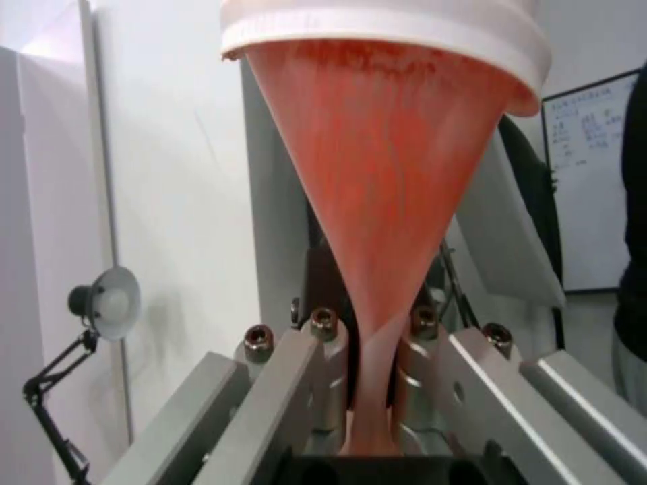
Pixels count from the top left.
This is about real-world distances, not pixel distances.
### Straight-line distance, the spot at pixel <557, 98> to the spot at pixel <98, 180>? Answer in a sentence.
That's roughly 250 centimetres.

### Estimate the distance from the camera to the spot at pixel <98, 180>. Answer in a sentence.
The depth is 93 centimetres.

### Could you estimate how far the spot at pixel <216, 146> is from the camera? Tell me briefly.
Around 77 centimetres.

